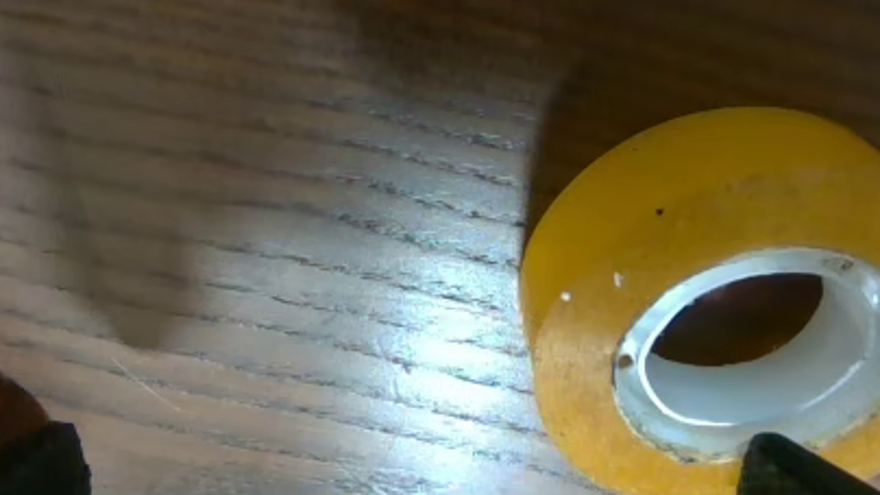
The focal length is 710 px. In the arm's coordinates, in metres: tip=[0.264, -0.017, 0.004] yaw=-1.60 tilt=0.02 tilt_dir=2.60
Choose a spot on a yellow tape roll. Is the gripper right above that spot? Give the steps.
Yellow tape roll: at (763, 334)
Where the gripper would land: (404, 372)
Offset right in the image ≈ 0.055 m
Offset up in the image ≈ 0.010 m
Image right, in the arm's axes = (cos(yaw), sin(yaw)) = (cos(-1.60), sin(-1.60)) = (-0.029, -1.000)
Image up, in the arm's axes = (-sin(yaw), cos(yaw)) = (1.000, -0.029)
Move = offset right × image right + offset up × image up = 0.055 × (-0.029, -1.000) + 0.010 × (1.000, -0.029) = (0.008, -0.055) m
Target = tip + move = (0.264, -0.017) + (0.008, -0.055) = (0.272, -0.072) m
Length of the move = √(0.008² + (-0.055)²) = 0.056 m
Lined up (within 0.02 m)? 0.056 ≥ 0.02, so no
